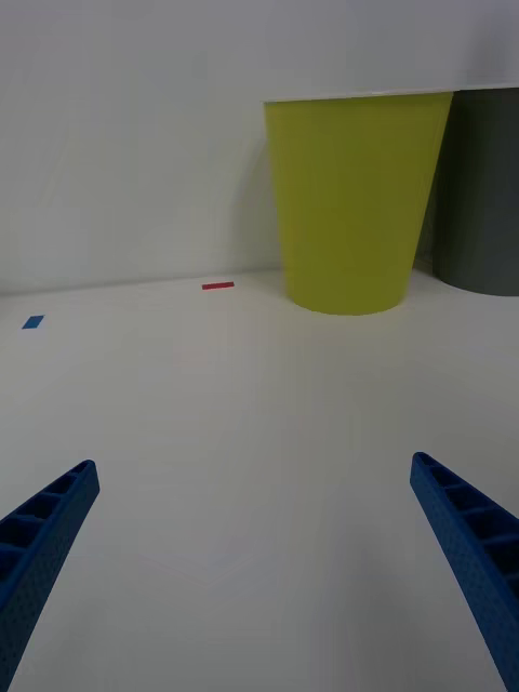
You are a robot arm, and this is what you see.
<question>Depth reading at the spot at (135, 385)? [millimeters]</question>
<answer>402 millimetres.</answer>
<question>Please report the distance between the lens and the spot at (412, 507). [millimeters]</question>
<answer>271 millimetres.</answer>
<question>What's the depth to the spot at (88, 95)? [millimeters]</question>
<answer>513 millimetres.</answer>
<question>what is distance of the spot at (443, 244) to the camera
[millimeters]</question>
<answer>580 millimetres.</answer>
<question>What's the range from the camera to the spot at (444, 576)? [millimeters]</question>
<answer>231 millimetres.</answer>
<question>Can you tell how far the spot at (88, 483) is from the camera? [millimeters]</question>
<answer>153 millimetres.</answer>
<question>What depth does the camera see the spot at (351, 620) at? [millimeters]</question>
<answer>214 millimetres.</answer>
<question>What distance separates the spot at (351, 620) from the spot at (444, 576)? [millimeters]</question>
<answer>59 millimetres.</answer>
